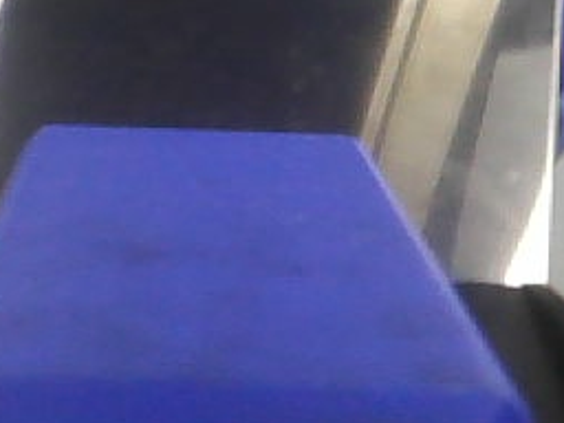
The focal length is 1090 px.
How far does the point at (342, 413) lie from the point of view of this shot? Use inches.
2.9

Tell me the distance from the viewpoint to the point at (36, 186). Use inches.
4.2

Could you figure out which of the point at (166, 362) and the point at (375, 153) is farther away?
point at (375, 153)

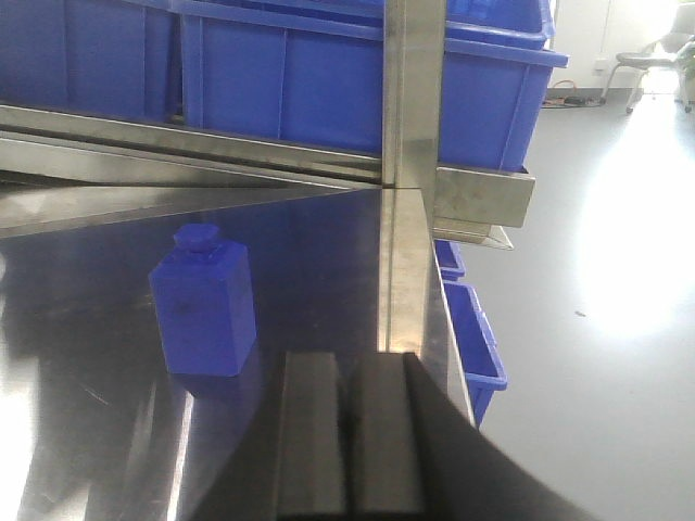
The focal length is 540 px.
How far does the point at (596, 192) lie from the point of view of this shot? Use inches.
106.7

Tell me the distance from the viewpoint to the point at (366, 276). Use inches.
17.1

Could you figure out which of the point at (140, 189) and the point at (586, 197) is farther away?
point at (586, 197)

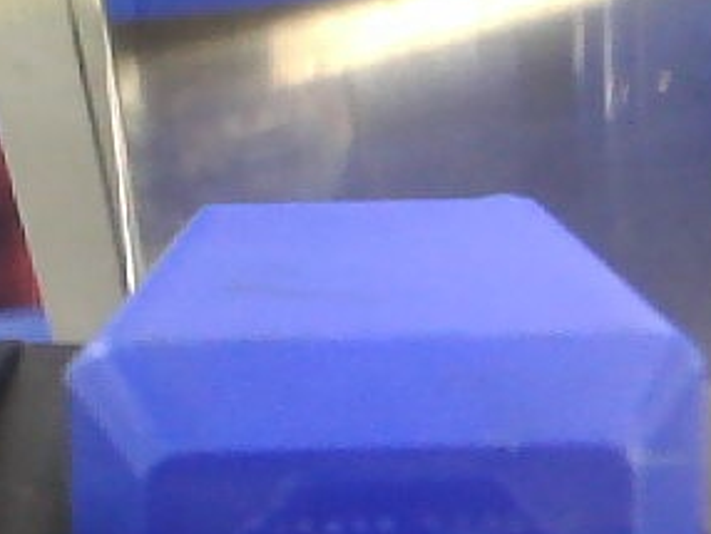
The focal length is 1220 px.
How far does the point at (582, 373) lie from the point of view of this shot? Use inches.
3.0

Tell me the distance from the viewpoint to the point at (267, 160). Use inches.
21.3

Could you figure out which of the point at (632, 433) and the point at (227, 249) is farther away?
point at (227, 249)

